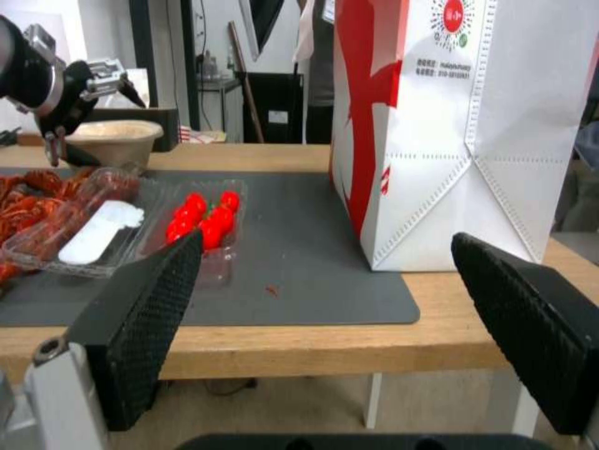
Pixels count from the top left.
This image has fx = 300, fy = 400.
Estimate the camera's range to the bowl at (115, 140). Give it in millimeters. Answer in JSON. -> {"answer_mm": 491}
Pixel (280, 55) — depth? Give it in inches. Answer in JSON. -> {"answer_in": 108.0}
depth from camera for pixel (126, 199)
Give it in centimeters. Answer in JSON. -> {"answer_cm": 43.1}
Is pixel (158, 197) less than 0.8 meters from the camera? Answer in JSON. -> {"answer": true}
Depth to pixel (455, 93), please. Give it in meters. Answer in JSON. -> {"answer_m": 0.286}
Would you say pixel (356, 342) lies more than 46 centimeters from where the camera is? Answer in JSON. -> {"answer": false}
